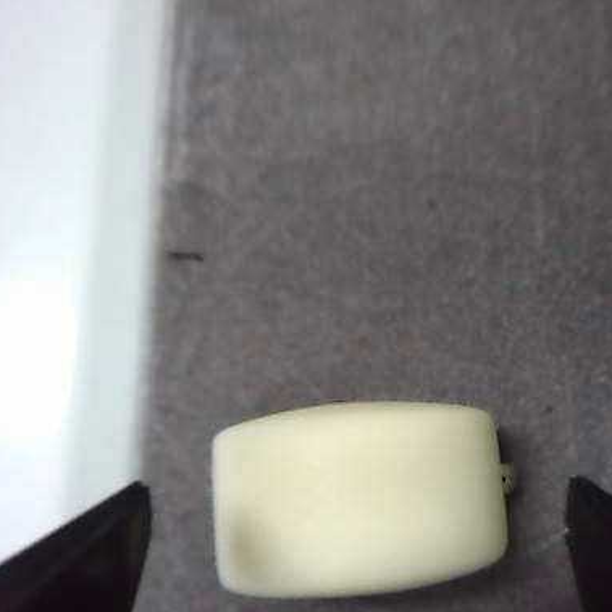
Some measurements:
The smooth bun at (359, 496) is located 1.1 cm from the end effector's fingertips.
